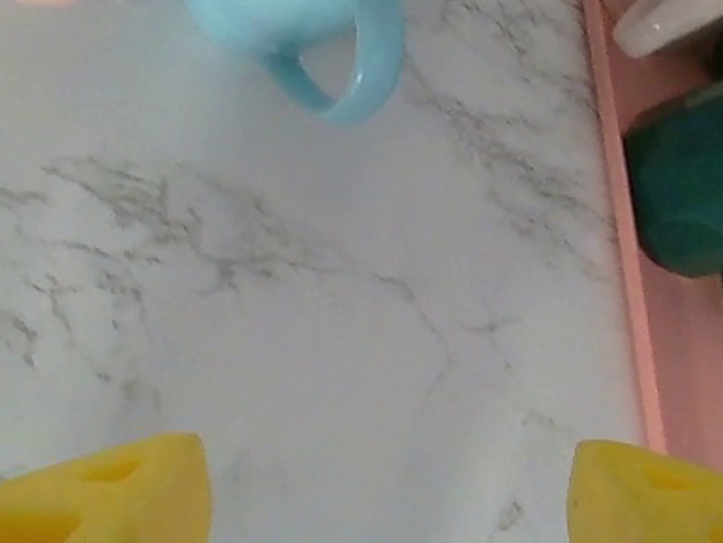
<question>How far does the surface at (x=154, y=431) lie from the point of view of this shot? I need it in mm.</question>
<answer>Somewhere near 230 mm.</answer>
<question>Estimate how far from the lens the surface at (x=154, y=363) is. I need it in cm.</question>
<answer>The depth is 23.3 cm.</answer>
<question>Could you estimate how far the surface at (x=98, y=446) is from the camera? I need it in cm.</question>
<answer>Roughly 22.2 cm from the viewpoint.</answer>
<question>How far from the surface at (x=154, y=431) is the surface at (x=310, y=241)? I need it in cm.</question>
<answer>Around 8.2 cm, point to point.</answer>
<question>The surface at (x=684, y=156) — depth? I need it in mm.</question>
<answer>296 mm or so.</answer>
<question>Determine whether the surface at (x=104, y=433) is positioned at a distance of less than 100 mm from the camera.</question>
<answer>no</answer>
